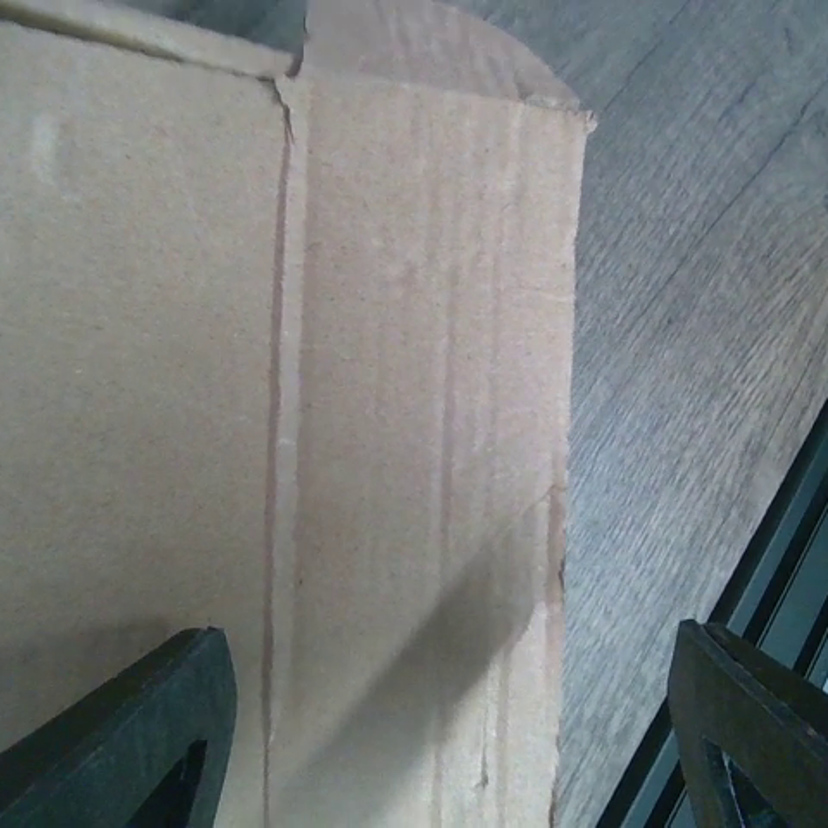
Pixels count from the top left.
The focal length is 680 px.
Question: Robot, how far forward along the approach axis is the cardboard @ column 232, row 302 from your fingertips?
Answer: 26 mm

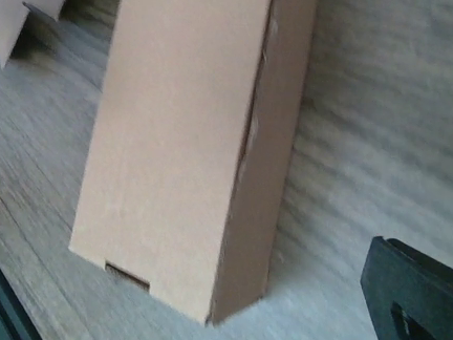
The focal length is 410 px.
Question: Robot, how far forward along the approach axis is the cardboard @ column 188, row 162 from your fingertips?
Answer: 84 mm

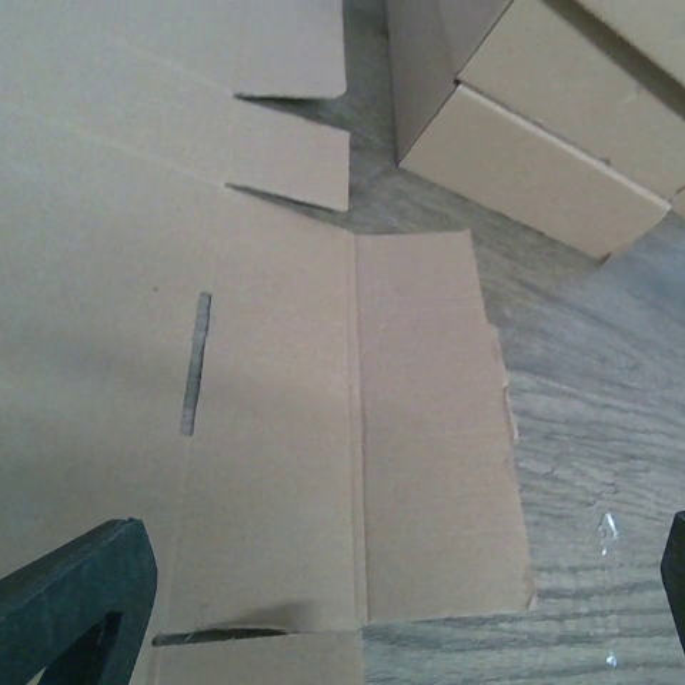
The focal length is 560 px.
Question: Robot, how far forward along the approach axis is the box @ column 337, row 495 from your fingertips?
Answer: 90 mm

